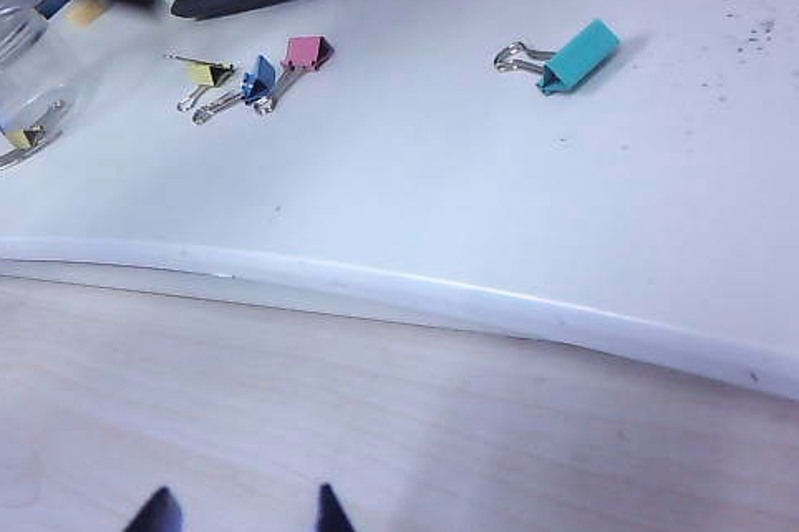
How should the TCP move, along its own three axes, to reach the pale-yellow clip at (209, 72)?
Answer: Left: 2.4 inches; down: 2.9 inches; forward: 13.0 inches.
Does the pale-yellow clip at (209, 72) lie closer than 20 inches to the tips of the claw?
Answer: Yes.
